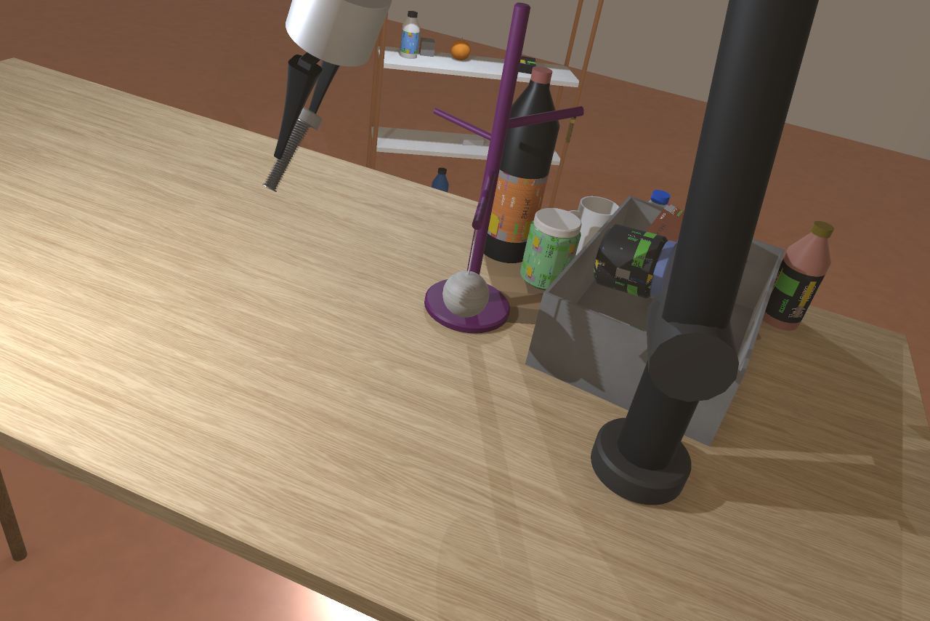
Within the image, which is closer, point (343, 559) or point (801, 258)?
point (343, 559)

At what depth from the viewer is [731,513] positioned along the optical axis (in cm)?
82.4

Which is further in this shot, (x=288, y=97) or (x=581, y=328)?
(x=581, y=328)

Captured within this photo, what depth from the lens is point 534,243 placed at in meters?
1.119

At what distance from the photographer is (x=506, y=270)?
46.71 inches

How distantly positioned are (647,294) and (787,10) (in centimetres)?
49.1

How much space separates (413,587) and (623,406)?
39.1cm

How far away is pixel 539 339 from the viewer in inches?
37.82

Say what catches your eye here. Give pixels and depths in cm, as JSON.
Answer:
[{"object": "jar", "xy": [634, 261], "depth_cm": 96.4}]

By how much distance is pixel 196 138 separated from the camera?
4.661 ft

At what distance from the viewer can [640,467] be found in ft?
2.668

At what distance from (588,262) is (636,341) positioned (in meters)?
0.227

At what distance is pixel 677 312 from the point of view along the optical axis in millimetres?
705

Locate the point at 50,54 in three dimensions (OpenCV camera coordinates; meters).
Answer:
(-2.350, -1.448, 4.076)

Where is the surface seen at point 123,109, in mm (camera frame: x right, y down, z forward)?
(-703, -414, 1482)

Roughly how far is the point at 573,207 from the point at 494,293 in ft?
8.095

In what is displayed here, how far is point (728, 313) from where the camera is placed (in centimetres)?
70.0

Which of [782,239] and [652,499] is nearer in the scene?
[652,499]
